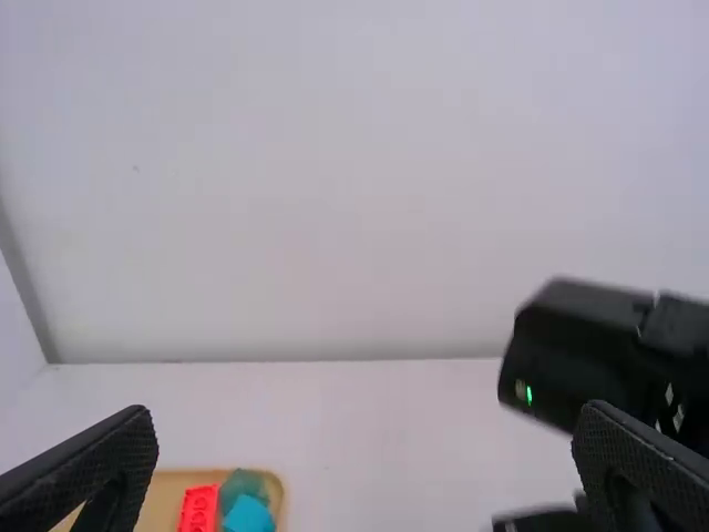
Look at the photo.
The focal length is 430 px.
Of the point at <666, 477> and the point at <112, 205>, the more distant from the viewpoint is the point at <112, 205>.
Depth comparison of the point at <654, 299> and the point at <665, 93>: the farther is the point at <665, 93>.
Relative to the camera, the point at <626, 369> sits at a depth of 0.16 m.
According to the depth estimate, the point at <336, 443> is 0.48 m from the camera.
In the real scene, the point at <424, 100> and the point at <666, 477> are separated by 0.49 m, point to point.
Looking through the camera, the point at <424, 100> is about 0.50 m away.
